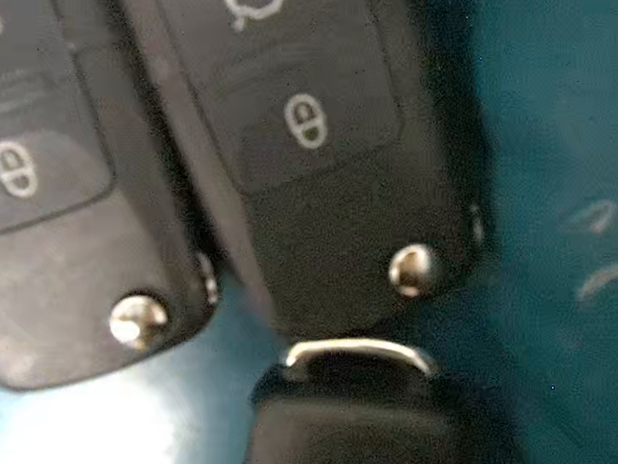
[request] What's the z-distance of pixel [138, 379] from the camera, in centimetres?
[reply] approximately 9.3 cm
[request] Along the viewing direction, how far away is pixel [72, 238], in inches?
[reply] approximately 2.7 in
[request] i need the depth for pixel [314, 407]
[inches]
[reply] approximately 3.2 in
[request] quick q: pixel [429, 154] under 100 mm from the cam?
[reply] yes
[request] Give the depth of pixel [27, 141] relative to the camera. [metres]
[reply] approximately 0.066 m
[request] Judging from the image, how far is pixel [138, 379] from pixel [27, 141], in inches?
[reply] approximately 1.6 in
